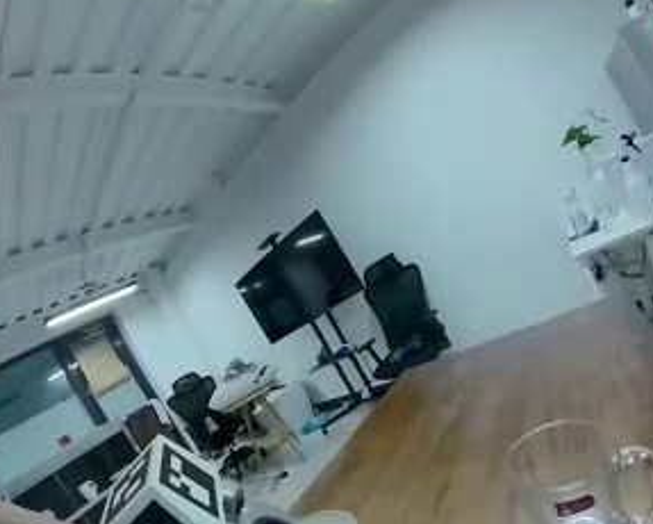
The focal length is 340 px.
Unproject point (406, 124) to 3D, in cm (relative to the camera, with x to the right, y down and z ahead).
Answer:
(58.1, -103.2, 260.4)

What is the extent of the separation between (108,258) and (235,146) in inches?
76.45

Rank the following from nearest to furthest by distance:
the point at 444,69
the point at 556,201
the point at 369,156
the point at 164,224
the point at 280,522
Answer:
the point at 280,522
the point at 556,201
the point at 444,69
the point at 369,156
the point at 164,224

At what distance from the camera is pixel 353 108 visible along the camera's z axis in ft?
9.327

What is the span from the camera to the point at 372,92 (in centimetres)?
273.0

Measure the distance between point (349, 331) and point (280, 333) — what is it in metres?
0.705

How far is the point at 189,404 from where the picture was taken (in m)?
2.965

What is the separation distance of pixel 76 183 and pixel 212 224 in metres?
1.609

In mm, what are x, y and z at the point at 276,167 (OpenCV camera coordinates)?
(-466, -912, 3383)

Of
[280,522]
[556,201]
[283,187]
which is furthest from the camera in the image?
[283,187]

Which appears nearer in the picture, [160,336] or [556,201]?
[556,201]

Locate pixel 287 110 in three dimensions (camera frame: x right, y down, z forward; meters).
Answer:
(-0.339, -1.410, 3.246)

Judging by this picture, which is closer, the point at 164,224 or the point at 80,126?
the point at 80,126

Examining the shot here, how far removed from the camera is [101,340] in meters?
4.019

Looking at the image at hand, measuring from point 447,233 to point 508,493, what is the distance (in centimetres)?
239.6

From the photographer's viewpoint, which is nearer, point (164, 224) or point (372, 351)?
point (372, 351)

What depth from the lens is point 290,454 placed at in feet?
9.167

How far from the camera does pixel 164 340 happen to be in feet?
14.243

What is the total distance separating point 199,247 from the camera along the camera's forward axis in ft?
13.852

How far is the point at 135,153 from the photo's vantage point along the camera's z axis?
283.2 centimetres

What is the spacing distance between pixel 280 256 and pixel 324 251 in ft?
1.590

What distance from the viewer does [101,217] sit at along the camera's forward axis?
10.515 ft

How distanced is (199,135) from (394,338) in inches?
99.29
